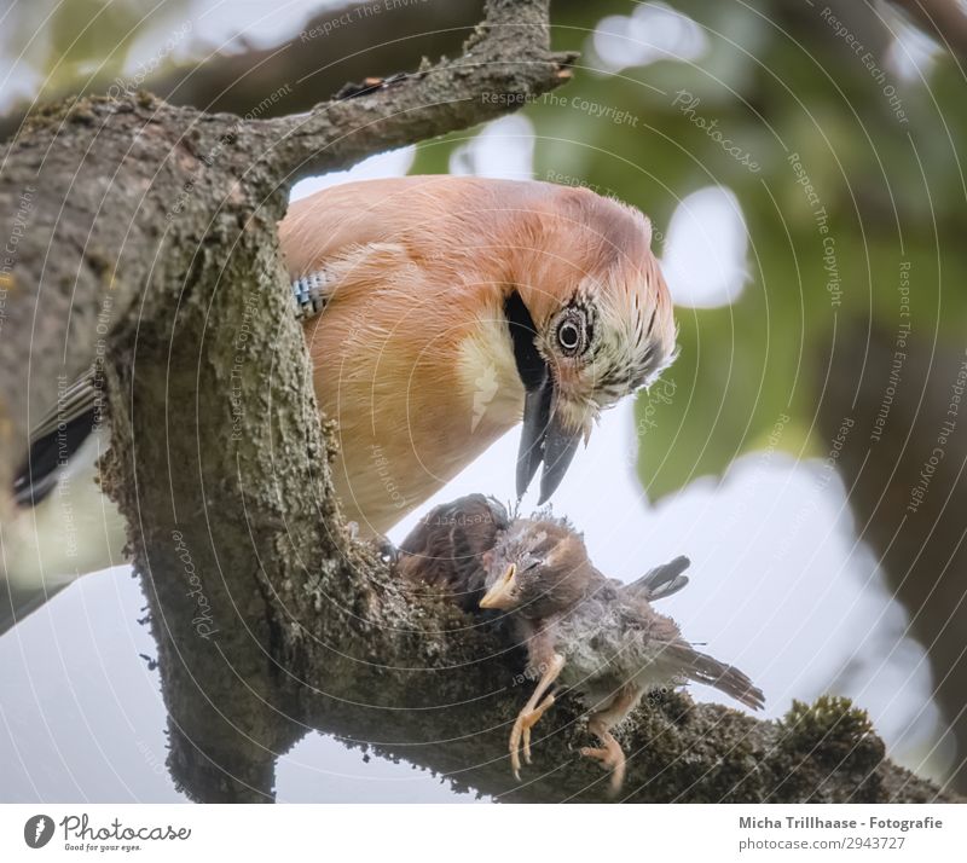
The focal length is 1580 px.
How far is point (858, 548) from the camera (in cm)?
39.4
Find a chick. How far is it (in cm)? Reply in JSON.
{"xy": [594, 636], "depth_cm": 33.7}
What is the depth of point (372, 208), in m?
0.380
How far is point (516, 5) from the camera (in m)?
0.327
